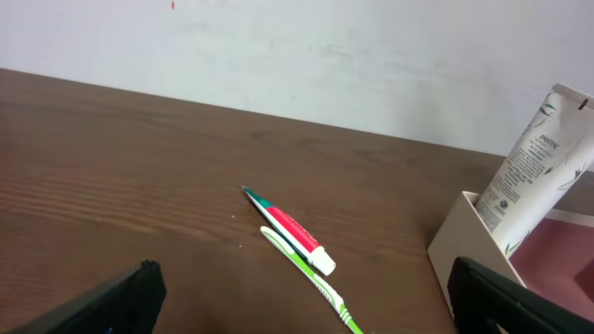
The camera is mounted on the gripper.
how far is the hand from the red-green toothpaste at the finger tips
(in cm)
=> 22.3 cm
From fingertips to the green toothbrush, what's the distance (cm)?
=> 20.1 cm
Distance, please: fingertips to the tube near (549, 159). (in cm)
=> 26.1 cm
